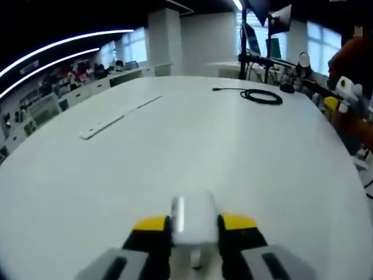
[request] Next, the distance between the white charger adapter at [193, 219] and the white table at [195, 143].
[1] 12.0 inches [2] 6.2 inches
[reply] 2
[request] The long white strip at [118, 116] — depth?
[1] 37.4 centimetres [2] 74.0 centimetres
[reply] 1
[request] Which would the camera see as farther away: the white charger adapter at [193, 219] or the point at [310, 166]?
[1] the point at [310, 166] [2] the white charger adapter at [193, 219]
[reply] 1
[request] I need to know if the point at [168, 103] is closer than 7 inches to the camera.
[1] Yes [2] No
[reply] 2
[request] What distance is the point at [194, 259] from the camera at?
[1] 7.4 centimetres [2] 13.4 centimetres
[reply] 1
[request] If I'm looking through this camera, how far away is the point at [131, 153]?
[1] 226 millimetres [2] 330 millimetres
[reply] 1
